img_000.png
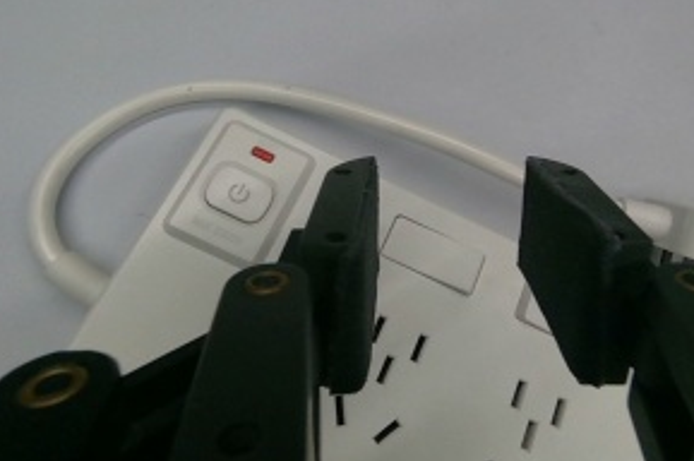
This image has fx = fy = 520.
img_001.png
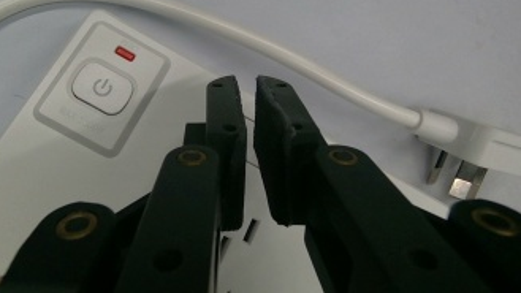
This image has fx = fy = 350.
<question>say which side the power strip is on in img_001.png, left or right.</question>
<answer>left</answer>
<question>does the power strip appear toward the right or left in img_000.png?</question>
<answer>right</answer>
